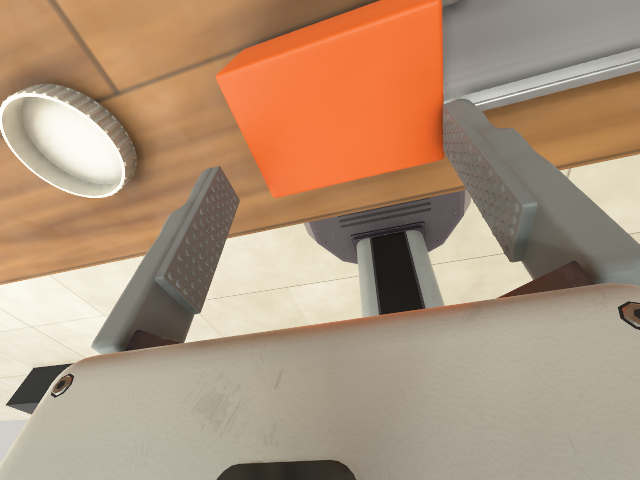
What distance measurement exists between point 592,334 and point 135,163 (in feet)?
0.88

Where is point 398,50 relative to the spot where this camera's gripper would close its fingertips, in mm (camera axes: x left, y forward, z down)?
(-26, -28, -33)

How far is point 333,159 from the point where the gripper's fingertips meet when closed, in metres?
0.005

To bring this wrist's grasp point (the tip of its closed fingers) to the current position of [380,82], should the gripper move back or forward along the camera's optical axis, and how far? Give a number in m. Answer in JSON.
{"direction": "back", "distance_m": 0.020}

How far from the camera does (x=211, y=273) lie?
4.72 inches

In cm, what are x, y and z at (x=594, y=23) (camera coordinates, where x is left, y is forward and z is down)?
(-13.4, 14.5, -10.5)

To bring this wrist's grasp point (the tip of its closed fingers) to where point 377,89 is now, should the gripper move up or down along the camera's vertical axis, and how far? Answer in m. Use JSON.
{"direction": "up", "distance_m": 0.023}

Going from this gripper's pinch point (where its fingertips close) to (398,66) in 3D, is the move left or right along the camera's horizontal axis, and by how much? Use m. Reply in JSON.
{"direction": "right", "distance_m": 0.027}

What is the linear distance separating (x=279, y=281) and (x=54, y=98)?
1.38m

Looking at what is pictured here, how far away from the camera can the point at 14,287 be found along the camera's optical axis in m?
1.66

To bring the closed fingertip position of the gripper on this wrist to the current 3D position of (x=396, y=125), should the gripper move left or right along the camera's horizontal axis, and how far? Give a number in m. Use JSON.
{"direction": "right", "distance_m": 0.030}

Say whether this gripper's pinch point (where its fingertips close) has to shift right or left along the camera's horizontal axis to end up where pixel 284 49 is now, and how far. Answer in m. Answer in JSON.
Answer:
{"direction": "left", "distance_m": 0.018}

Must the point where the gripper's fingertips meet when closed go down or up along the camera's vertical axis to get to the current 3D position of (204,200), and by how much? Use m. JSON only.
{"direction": "down", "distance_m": 0.022}

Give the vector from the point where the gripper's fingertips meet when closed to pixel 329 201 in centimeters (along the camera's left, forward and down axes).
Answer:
(-0.4, 10.4, 0.7)

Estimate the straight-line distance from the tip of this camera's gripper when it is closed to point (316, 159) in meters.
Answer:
0.007

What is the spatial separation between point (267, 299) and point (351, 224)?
89.8 centimetres

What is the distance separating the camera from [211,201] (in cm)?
13.1

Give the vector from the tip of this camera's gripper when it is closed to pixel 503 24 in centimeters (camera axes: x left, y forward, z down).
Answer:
(-8.6, 0.5, -6.7)

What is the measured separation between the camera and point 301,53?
11.5 centimetres

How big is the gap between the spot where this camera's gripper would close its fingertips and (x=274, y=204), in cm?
11.7
